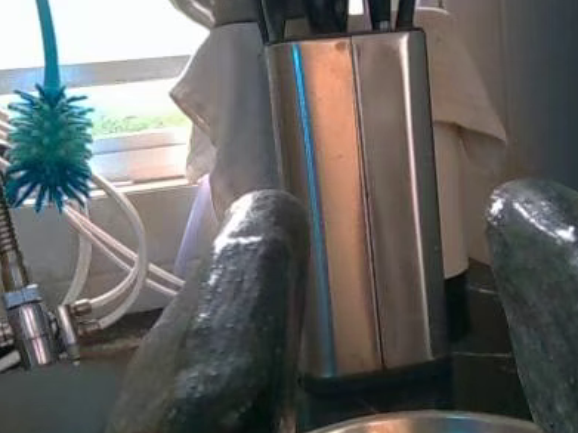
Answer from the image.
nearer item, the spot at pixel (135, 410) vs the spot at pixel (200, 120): the spot at pixel (135, 410)
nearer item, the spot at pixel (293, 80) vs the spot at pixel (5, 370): the spot at pixel (293, 80)
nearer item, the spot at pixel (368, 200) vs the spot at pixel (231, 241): the spot at pixel (231, 241)
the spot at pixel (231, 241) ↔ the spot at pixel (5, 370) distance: 52.7 cm
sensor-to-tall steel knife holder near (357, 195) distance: 37.7 cm
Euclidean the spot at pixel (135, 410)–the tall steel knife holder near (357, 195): 32.6 cm
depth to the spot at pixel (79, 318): 40.7 cm
